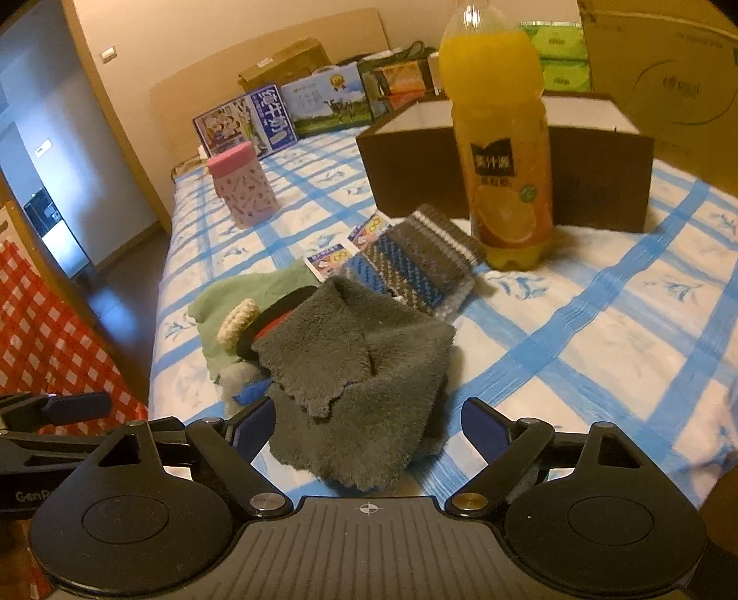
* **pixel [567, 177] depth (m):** 0.295
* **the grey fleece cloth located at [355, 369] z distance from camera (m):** 0.211
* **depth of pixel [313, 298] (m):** 0.244
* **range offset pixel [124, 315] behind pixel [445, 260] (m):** 1.447
